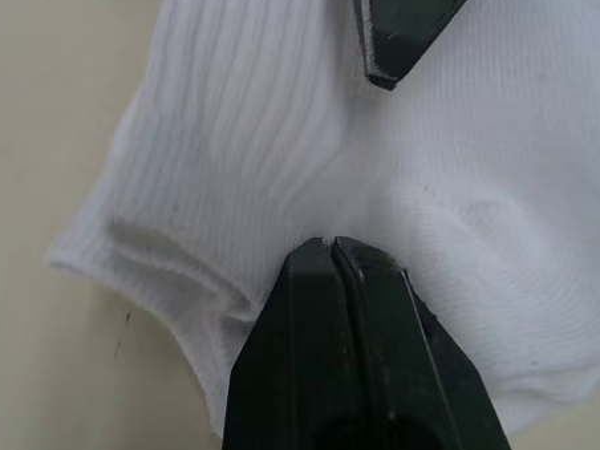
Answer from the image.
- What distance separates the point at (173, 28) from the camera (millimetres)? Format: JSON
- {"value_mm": 78}
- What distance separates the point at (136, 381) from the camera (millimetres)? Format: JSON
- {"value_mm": 102}
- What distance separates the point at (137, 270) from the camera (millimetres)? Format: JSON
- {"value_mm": 86}
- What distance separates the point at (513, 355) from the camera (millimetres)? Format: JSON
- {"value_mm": 83}
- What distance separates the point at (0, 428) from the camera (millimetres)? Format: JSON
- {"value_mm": 104}
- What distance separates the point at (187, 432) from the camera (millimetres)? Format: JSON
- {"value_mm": 97}
